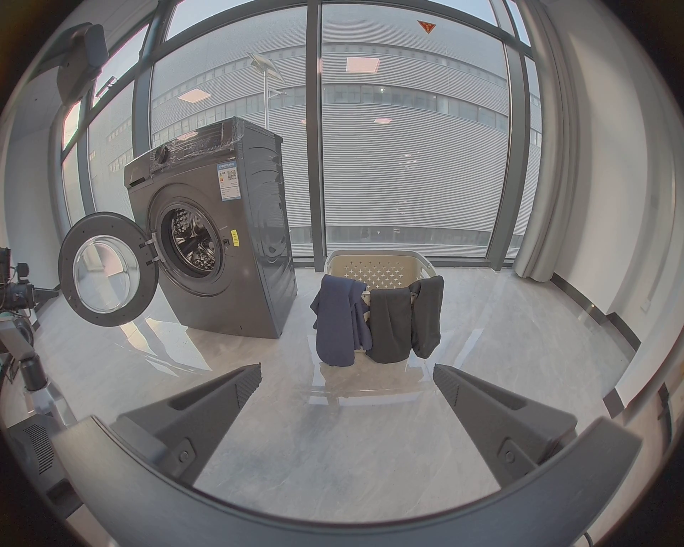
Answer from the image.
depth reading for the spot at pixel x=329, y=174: 1.147 m.
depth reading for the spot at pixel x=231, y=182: 0.449 m.
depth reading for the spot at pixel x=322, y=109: 0.935 m.
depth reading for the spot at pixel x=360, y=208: 1.264 m.
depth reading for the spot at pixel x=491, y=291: 1.068 m.
